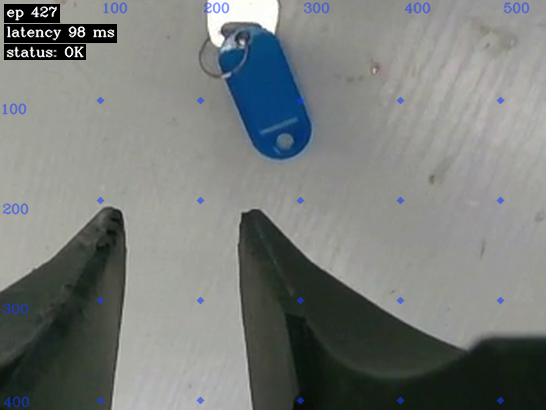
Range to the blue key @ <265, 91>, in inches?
8.8 inches
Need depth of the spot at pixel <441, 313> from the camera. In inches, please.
9.6 inches
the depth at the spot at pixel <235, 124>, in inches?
9.1 inches
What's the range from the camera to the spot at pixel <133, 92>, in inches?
9.2 inches
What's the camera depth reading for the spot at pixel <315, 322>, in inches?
3.4 inches
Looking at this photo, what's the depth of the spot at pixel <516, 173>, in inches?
9.0 inches
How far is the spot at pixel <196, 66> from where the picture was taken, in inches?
9.0 inches
